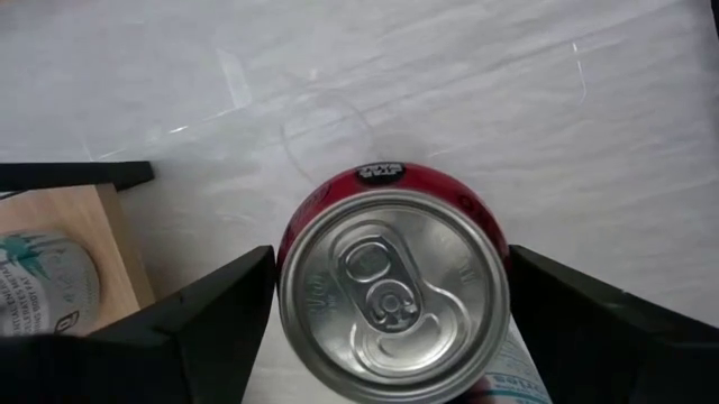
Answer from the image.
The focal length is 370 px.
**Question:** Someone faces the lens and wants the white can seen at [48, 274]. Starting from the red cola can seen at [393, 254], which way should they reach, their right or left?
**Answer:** Right

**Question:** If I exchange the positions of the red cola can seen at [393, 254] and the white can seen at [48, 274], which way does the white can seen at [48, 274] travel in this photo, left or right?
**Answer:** Right

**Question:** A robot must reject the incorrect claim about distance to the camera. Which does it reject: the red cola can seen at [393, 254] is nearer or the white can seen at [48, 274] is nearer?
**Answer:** The white can is nearer

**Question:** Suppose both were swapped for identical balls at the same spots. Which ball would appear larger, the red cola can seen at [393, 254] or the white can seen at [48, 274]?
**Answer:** The red cola can

